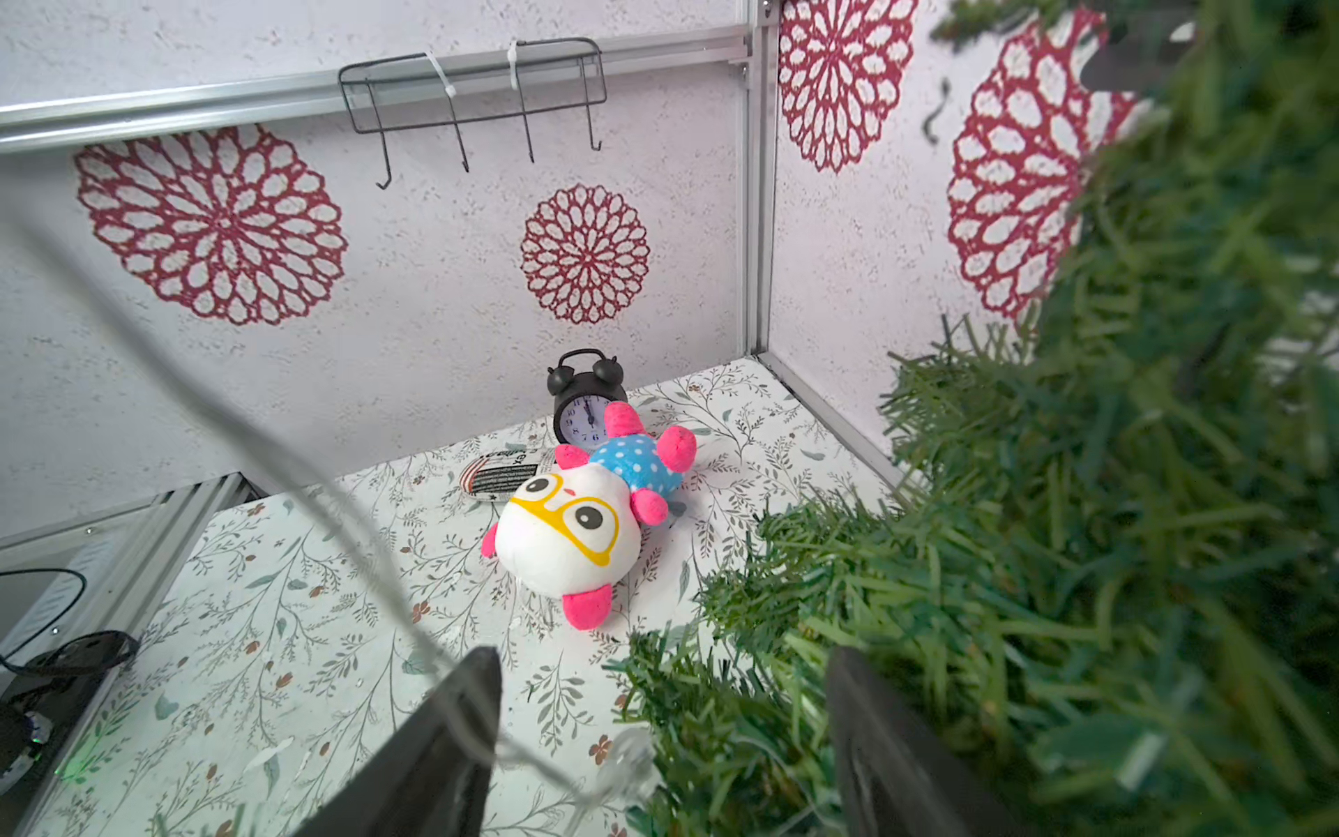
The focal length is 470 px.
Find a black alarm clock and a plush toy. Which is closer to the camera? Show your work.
Black alarm clock: at (583, 393), depth ≈ 52.0 cm
Plush toy: at (565, 538), depth ≈ 37.1 cm
Comparison: 37.1 < 52.0
Closer: plush toy
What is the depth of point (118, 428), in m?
0.541
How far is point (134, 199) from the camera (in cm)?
44.9
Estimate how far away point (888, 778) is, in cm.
7.3
